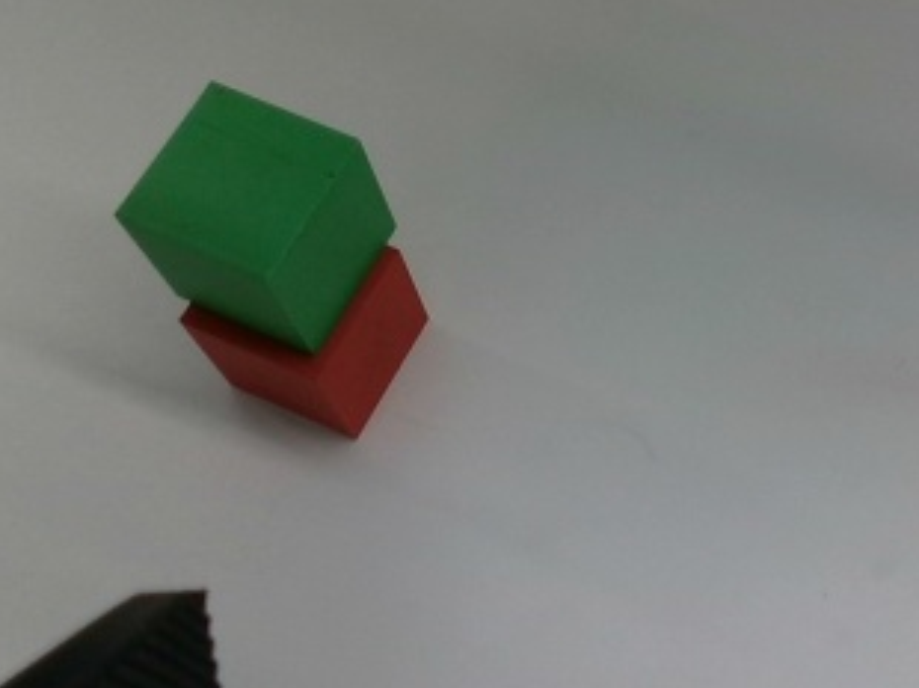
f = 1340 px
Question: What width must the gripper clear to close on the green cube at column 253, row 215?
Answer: 6.8 centimetres

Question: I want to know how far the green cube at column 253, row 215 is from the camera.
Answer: 37.9 centimetres

